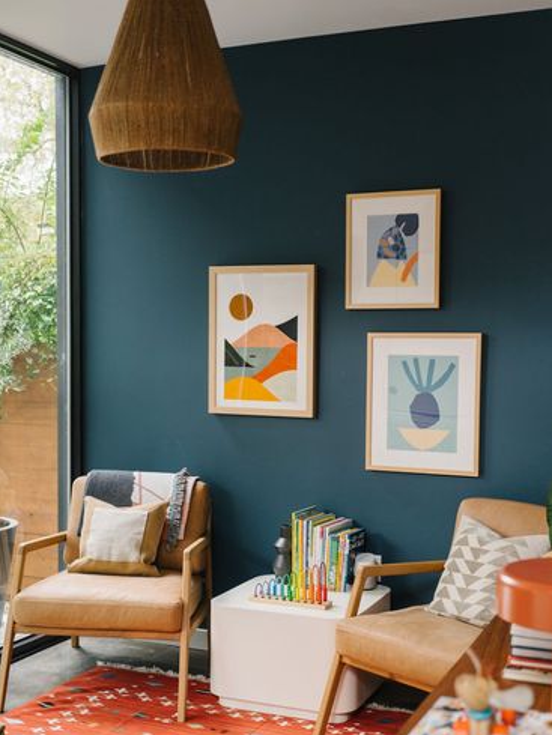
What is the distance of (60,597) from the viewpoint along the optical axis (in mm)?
3952

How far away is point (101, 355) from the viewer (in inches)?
197

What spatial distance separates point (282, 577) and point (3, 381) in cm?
151

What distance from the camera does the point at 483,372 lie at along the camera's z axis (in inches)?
166

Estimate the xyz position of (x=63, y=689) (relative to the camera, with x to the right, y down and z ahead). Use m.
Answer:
(-0.88, 1.33, 4.19)

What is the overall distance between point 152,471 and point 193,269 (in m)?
0.96

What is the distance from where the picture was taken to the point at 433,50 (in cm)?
431

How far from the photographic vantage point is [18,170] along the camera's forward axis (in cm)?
466

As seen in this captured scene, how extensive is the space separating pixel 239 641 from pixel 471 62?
8.12 feet

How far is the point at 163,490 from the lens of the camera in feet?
15.1

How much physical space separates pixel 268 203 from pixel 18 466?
1.63m

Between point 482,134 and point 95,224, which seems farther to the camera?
point 95,224

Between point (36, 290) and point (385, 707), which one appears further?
point (36, 290)

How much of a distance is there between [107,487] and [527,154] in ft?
7.45

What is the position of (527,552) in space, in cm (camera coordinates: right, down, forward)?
(91, 67, 373)

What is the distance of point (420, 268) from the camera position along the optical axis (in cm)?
430

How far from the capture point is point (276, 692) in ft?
13.0

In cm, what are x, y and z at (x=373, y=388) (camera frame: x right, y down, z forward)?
(41, 9, 439)

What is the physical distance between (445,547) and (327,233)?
1.43m

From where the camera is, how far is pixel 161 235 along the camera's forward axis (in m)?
4.86
